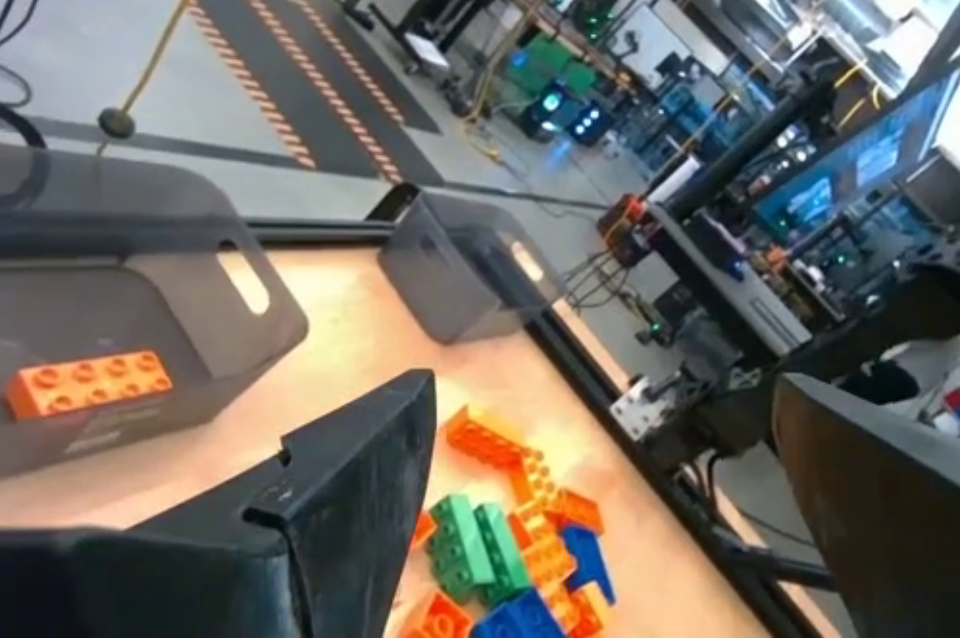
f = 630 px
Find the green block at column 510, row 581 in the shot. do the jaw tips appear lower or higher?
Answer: In the shot, the jaw tips appear higher than the green block at column 510, row 581.
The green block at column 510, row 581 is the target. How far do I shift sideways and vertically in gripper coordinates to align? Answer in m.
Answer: In the gripper frame, pointing the fingers straight at the green block at column 510, row 581 calls for a shift of 0.033 m to the left and 0.267 m down.
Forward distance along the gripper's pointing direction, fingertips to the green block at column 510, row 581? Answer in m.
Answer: Roughly 0.232 m ahead of the tips.
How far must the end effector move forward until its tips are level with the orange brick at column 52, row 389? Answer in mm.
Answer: It's 170 mm.
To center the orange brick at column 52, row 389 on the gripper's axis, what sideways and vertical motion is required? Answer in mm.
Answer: The gripper should go 250 mm to the left and 89 mm down.
